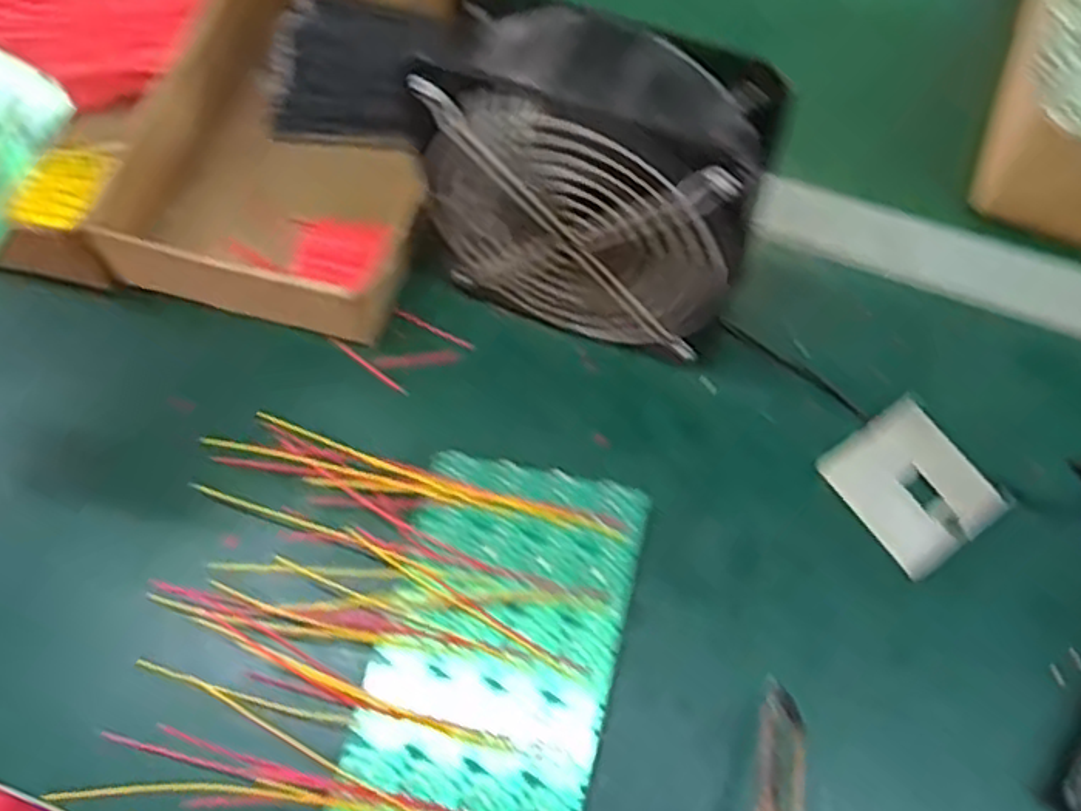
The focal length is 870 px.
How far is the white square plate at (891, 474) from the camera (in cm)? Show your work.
Opposite edges: (860, 428), (962, 546)
True size ≈ 7.7 cm
Size in pixels = √((962 - 860)² + (546 - 428)²) = 156 px
Depth = focal length · true size / size in pixels = 870 · 7.7 / 156 = 42.9 cm
